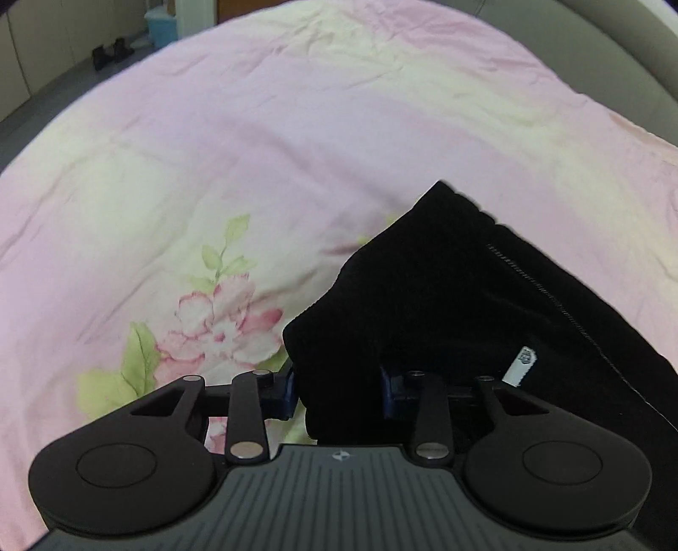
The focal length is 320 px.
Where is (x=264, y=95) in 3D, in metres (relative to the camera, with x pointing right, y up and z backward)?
(-0.085, 0.212, -0.296)

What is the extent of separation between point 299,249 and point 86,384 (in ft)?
0.60

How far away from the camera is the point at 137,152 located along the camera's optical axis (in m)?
0.23

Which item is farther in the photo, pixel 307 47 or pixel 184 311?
pixel 307 47

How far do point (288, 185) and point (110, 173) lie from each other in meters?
0.17

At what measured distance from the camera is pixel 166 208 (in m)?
0.22

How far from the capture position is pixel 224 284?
20.4cm

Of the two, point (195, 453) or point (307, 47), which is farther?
point (307, 47)

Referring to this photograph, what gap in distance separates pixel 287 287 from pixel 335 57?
359 millimetres

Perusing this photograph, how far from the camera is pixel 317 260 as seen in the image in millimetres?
226

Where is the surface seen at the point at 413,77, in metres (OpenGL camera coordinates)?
(0.104, 0.299, -0.372)

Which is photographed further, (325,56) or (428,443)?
(325,56)

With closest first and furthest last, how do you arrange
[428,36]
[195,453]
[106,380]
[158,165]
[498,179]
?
[195,453]
[106,380]
[158,165]
[498,179]
[428,36]

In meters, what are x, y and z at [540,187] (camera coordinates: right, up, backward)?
(0.249, 0.124, -0.324)

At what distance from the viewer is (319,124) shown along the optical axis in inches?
11.33

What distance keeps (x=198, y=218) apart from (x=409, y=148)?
0.22 metres

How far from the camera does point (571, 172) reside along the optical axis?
1.191 feet

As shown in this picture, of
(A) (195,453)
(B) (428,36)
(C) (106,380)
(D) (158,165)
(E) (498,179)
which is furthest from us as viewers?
(B) (428,36)

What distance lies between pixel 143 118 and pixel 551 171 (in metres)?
0.51

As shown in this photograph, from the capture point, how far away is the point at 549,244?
0.944 ft

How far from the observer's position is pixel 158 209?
8.49 inches

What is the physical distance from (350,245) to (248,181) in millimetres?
100

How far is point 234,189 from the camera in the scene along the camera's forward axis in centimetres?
23.7
